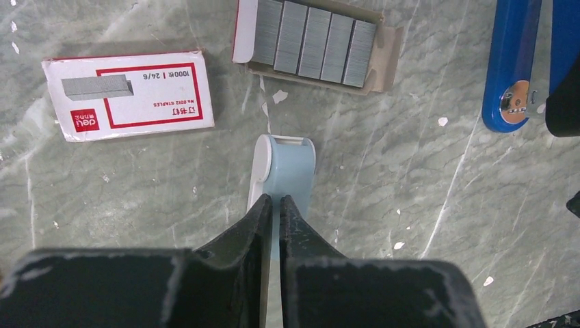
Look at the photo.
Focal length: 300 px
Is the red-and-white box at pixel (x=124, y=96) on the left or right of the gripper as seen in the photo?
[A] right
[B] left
B
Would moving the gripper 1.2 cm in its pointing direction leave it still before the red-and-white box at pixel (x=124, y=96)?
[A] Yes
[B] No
A
